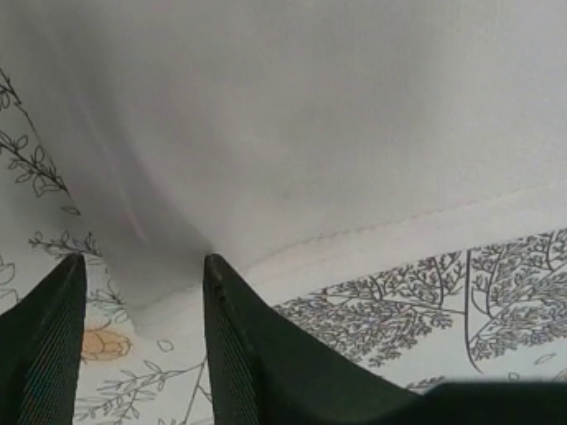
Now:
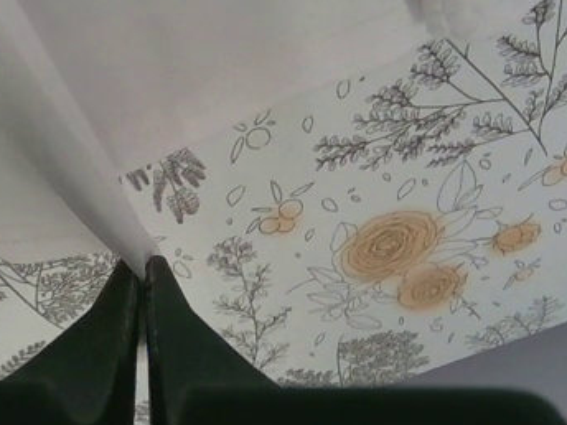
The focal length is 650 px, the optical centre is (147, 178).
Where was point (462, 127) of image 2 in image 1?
out of view
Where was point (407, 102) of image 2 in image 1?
out of view
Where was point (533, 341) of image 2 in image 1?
out of view
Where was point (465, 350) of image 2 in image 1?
out of view
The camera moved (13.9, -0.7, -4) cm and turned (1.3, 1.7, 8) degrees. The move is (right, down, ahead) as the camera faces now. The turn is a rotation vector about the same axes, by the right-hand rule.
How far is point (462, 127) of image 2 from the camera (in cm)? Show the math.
Same point in image 1: out of view, so can't triangulate
Estimated depth ≈ 21.1 cm
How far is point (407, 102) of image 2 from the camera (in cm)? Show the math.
Same point in image 1: out of view, so can't triangulate
Estimated depth ≈ 20.0 cm
